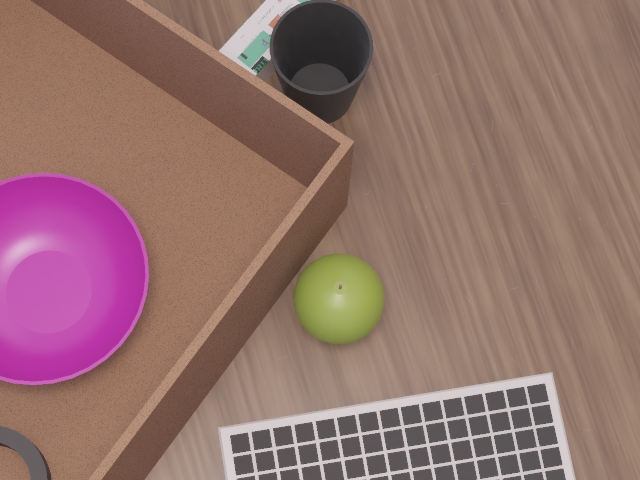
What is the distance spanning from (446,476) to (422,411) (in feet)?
0.199

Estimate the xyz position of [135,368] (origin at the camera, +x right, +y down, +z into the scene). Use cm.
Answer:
(-16.5, 11.5, 128.5)

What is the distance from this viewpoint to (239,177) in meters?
1.338

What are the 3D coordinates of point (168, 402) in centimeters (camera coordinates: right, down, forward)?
(-12.0, 12.9, 114.2)

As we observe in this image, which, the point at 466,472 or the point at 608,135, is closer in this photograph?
the point at 466,472

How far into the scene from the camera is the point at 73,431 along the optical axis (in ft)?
4.159

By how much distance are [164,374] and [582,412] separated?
1.229 ft

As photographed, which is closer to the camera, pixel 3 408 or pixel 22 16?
pixel 3 408

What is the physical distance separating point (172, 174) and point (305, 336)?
0.647 ft

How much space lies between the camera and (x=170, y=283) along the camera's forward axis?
51.48 inches

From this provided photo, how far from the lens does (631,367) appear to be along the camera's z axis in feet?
4.251

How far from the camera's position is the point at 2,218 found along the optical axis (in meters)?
1.298

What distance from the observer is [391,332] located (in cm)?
130.1

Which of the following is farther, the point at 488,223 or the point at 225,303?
the point at 488,223

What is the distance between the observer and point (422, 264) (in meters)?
1.320

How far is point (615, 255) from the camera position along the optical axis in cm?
132.5

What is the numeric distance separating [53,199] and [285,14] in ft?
0.877

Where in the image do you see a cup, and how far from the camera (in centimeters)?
(321, 56), 135.9 centimeters
